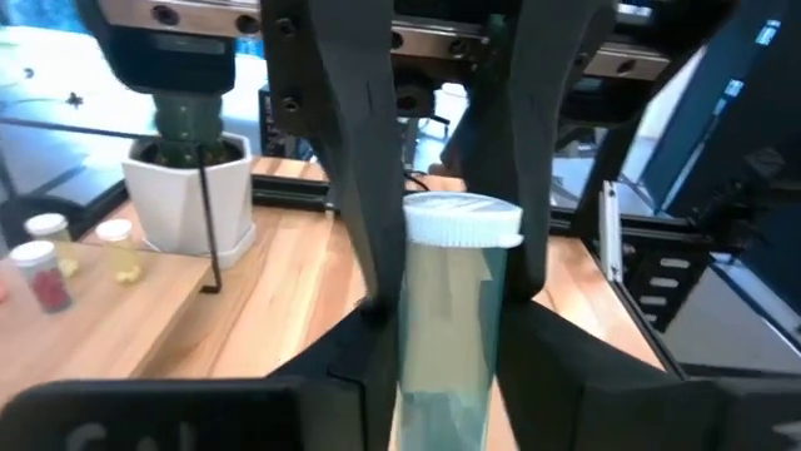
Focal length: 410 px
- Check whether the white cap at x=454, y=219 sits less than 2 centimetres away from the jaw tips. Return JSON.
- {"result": false}
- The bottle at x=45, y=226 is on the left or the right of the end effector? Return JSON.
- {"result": "left"}
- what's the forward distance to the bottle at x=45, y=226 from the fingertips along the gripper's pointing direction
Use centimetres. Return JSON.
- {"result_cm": 25.0}
